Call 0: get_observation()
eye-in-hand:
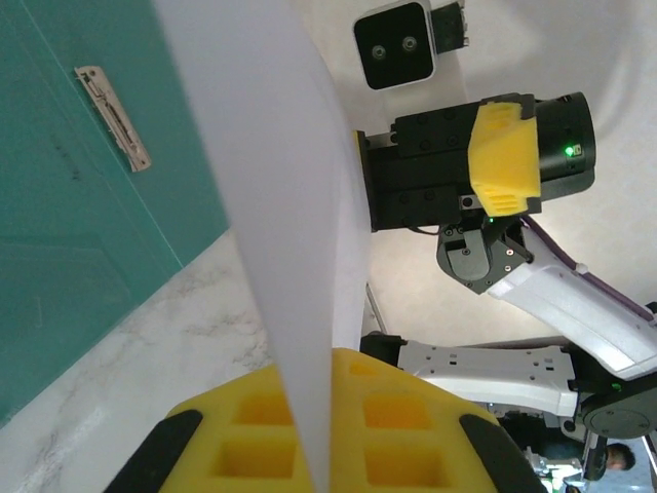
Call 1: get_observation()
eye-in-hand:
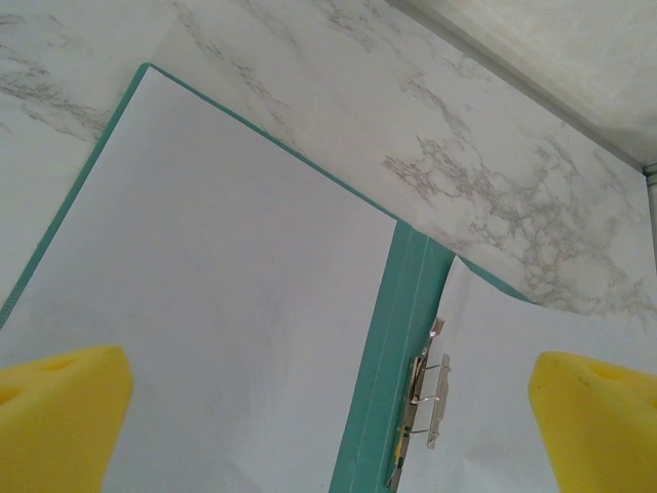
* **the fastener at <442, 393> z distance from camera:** 0.321 meters.
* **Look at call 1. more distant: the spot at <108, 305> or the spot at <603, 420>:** The spot at <108, 305>.
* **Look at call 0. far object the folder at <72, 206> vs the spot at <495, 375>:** The spot at <495, 375>.
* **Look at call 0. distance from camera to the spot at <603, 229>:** 0.650 meters.
